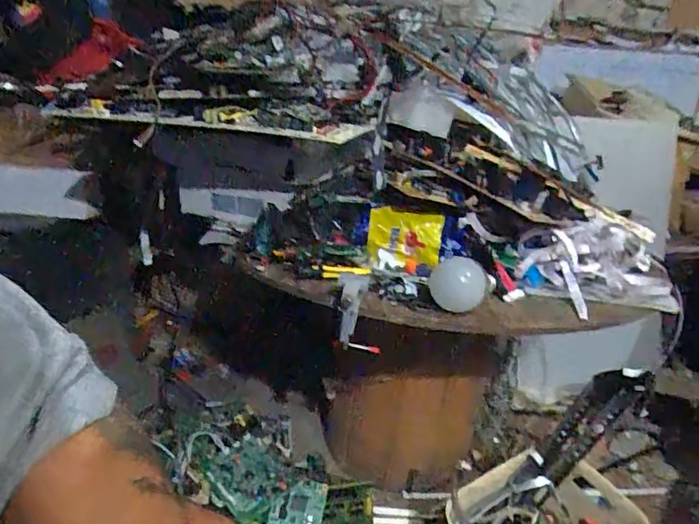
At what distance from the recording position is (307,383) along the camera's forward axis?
1.14 m

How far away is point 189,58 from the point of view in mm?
776

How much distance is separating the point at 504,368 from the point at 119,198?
2.847 feet

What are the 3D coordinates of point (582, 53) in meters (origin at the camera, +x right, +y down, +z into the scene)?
(0.751, -0.672, 1.737)

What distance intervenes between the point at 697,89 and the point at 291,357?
72.42 inches

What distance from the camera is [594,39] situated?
1.69 metres

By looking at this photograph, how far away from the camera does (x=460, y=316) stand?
616 mm

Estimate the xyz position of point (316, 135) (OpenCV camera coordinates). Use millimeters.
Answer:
(-40, -154, 654)

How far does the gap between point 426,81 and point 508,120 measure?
147mm

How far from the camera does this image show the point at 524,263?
717 millimetres

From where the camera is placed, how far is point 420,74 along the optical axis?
2.670 feet

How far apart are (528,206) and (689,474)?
81.3 centimetres

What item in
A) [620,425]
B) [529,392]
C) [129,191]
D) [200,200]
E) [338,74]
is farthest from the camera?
[529,392]

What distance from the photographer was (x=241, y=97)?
72.2cm

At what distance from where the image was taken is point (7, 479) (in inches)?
9.94

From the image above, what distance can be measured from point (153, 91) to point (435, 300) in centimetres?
47.2

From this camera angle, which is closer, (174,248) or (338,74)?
(338,74)

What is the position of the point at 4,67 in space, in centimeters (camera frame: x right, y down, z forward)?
(-61.8, -34.9, 96.6)

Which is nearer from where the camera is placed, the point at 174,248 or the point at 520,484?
the point at 520,484

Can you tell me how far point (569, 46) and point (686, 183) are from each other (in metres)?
0.59

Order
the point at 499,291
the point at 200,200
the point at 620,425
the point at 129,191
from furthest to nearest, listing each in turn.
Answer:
1. the point at 620,425
2. the point at 129,191
3. the point at 200,200
4. the point at 499,291

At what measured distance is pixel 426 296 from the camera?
25.34 inches

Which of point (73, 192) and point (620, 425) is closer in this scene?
point (73, 192)
